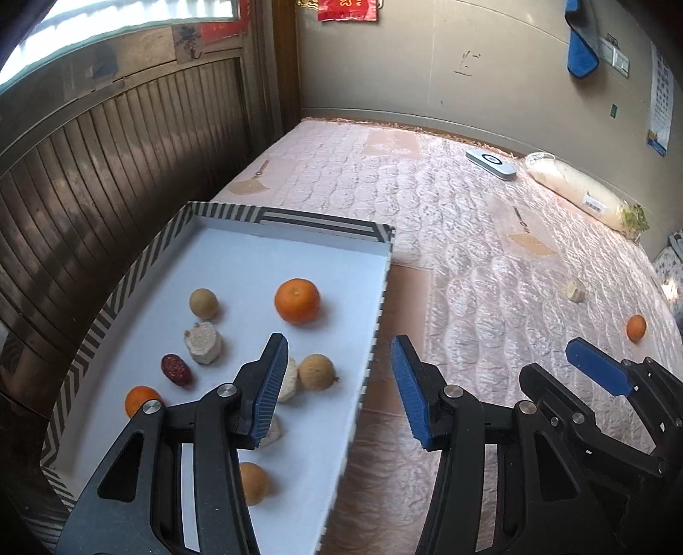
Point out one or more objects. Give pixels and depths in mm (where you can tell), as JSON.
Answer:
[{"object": "dark slatted wooden panel", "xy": [107, 179]}, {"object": "striped-rim white tray", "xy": [380, 325]}, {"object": "pale chunk", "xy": [574, 291]}, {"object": "red date", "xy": [175, 369], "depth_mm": 154}]

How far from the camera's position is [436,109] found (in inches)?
23.62

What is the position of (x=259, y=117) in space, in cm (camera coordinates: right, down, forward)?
(-19.9, -41.3, 56.0)

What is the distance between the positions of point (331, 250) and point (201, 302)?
0.127 metres

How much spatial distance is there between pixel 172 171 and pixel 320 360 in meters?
0.407

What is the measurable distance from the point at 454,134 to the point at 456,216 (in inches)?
14.89

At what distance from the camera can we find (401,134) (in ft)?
1.551

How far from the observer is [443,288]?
222mm

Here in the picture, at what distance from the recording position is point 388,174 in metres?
0.355

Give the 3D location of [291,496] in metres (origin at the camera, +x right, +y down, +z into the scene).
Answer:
(-0.028, 0.132, 0.118)

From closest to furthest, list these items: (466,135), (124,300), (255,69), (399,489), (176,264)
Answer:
(399,489)
(124,300)
(176,264)
(255,69)
(466,135)

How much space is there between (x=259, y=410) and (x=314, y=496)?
4.02 inches

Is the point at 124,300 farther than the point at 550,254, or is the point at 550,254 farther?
the point at 550,254

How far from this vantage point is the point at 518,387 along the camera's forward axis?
0.159 metres

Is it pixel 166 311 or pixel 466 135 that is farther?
pixel 466 135

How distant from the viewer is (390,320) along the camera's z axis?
0.202 metres

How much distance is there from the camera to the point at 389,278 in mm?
230

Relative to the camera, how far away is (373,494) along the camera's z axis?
120mm
